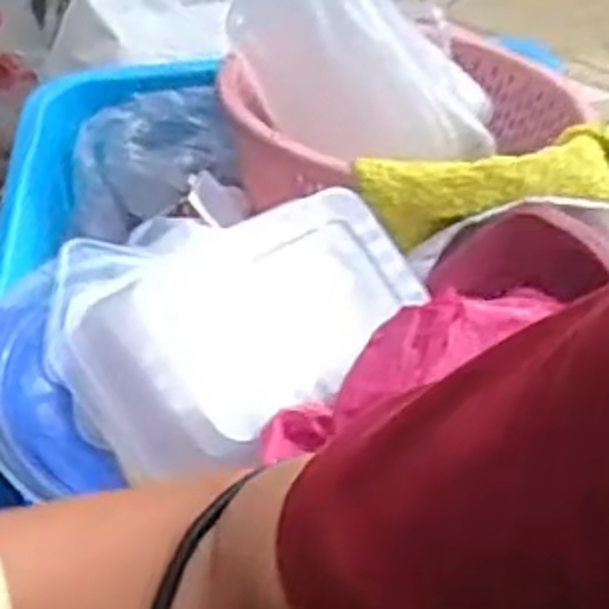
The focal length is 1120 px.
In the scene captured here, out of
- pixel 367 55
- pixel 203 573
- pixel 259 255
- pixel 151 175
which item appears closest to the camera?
pixel 203 573

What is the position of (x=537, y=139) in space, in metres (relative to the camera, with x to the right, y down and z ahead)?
(0.213, -0.151, 1.055)

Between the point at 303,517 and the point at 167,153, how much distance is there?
747 millimetres

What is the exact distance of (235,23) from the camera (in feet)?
3.10

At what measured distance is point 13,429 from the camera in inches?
26.07

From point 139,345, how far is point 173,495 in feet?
0.84

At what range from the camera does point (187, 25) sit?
1.36 metres

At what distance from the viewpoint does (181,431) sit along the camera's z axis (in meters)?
0.61

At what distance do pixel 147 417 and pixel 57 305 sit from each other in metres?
0.16

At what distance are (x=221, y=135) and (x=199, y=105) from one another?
0.118 feet

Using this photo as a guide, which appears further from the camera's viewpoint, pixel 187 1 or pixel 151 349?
pixel 187 1

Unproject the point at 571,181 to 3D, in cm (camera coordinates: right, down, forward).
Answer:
(18.4, -8.4, 79.2)

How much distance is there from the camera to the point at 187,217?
33.26 inches

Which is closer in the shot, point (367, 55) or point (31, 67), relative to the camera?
point (367, 55)

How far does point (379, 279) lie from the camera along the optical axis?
27.22 inches

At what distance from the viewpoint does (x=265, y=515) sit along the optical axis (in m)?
0.36

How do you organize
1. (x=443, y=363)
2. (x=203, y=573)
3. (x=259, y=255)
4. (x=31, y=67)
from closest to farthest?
(x=203, y=573)
(x=443, y=363)
(x=259, y=255)
(x=31, y=67)

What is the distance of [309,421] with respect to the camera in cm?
58.5

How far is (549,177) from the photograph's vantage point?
2.583ft

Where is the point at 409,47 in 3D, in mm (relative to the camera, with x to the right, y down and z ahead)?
(79, -194, 870)

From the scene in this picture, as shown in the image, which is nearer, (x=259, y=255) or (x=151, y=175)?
(x=259, y=255)

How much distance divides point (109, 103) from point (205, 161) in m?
0.10

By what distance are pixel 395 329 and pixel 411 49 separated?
33.2cm
